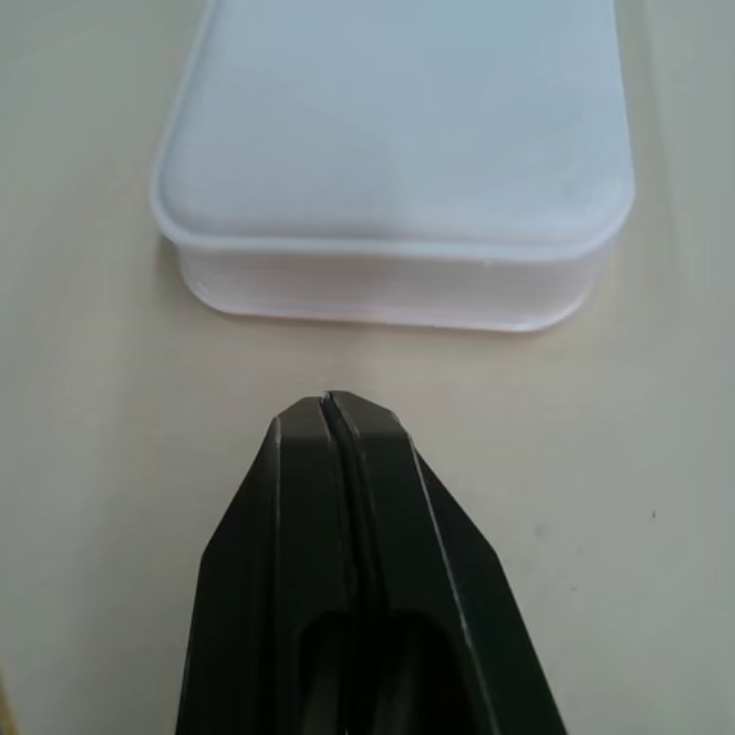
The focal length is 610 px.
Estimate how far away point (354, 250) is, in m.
0.097
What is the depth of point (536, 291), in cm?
9.9
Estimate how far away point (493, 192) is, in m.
0.095
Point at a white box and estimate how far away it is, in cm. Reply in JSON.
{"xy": [403, 144], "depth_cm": 10.2}
